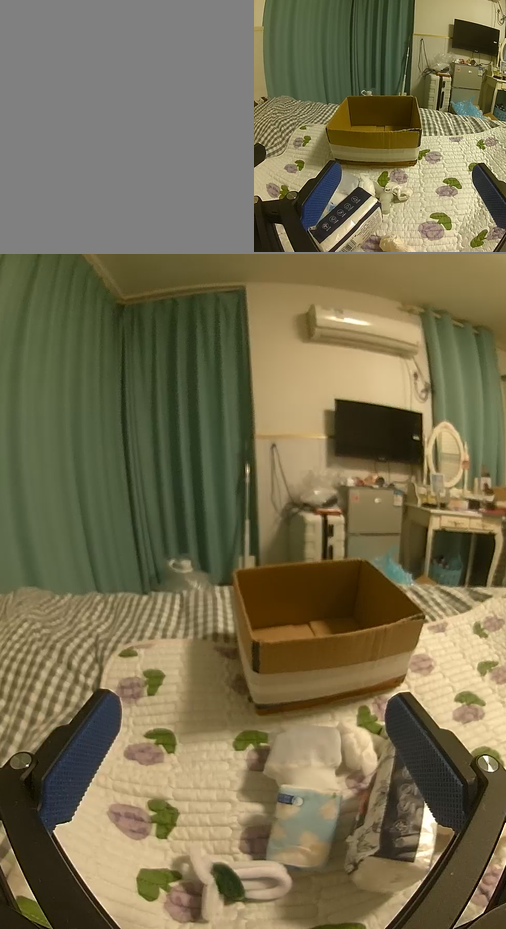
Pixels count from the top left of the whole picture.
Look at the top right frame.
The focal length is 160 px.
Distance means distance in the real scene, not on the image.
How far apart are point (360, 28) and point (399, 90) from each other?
1.12 meters

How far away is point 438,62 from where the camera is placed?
1780 millimetres

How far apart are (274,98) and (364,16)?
1802 millimetres

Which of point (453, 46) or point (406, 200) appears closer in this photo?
point (406, 200)

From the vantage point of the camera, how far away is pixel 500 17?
1.37 meters

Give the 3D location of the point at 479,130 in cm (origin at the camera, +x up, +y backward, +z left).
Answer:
(-2.2, -46.7, -34.3)

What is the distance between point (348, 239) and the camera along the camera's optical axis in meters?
0.17

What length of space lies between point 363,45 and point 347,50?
0.793ft

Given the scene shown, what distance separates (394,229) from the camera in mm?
238

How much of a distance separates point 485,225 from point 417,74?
2127mm

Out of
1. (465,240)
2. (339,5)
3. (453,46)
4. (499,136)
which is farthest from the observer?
(453,46)

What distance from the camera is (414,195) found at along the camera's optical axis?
0.31 metres

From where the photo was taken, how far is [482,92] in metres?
1.76

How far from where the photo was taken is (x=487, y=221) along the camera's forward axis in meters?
0.20

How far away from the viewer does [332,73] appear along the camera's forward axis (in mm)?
1747

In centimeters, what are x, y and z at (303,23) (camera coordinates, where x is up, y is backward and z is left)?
(87.5, -106.0, 72.7)

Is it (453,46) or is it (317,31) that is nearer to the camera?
(317,31)
